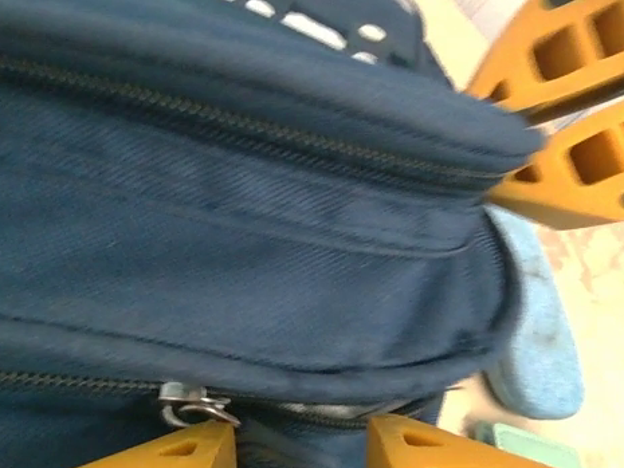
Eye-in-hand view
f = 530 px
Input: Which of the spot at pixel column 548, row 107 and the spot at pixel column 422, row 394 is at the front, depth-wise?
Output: the spot at pixel column 422, row 394
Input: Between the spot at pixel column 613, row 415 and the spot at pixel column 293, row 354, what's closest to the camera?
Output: the spot at pixel column 293, row 354
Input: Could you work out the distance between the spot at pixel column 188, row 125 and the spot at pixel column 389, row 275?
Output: 4.6 centimeters
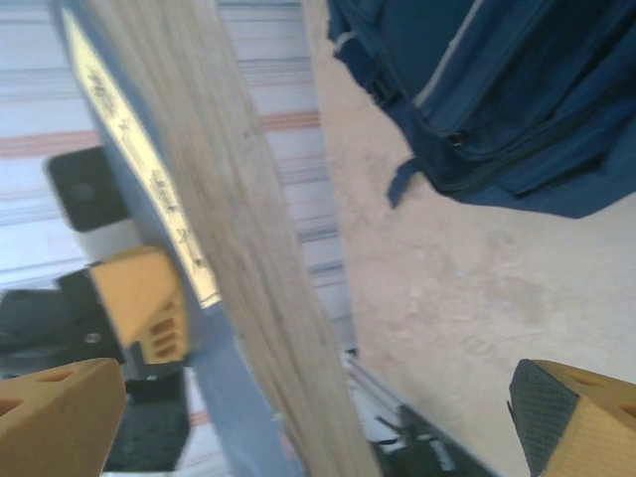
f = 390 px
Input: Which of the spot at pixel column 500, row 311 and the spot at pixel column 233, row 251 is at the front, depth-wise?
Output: the spot at pixel column 233, row 251
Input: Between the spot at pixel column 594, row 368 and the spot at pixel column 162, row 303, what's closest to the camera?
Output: the spot at pixel column 162, row 303
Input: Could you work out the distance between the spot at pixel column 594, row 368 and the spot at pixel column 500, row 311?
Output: 9.0 centimeters
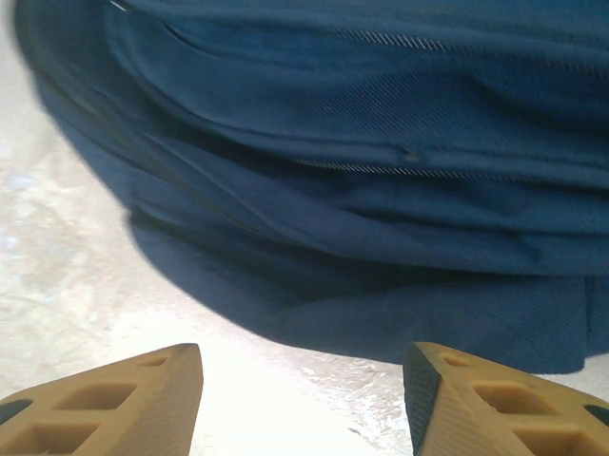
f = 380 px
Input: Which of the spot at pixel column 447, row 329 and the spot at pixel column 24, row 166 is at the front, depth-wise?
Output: the spot at pixel column 447, row 329
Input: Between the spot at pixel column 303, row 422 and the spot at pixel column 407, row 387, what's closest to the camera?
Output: the spot at pixel column 407, row 387
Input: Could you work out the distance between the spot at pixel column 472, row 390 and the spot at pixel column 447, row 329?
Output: 6.0 centimeters
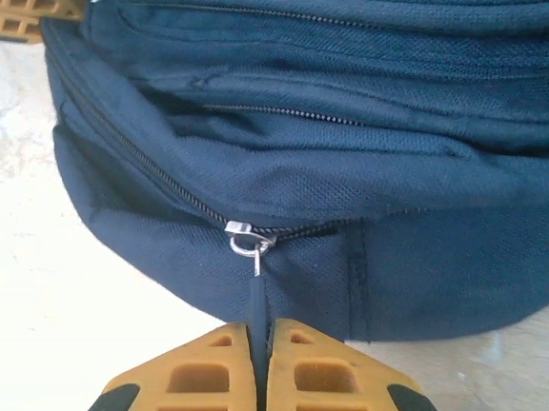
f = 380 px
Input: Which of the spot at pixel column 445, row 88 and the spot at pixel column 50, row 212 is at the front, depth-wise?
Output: the spot at pixel column 445, row 88
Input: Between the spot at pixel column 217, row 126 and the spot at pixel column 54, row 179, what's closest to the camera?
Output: the spot at pixel column 217, row 126
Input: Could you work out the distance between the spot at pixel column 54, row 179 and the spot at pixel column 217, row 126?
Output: 16.7 centimeters
